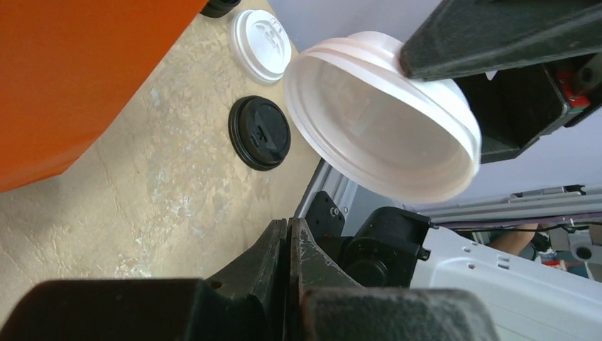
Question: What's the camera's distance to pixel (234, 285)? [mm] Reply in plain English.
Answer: 72 mm.

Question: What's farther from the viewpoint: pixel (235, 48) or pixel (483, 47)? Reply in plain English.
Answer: Pixel (235, 48), by depth.

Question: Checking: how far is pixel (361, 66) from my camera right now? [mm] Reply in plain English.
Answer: That's 108 mm.

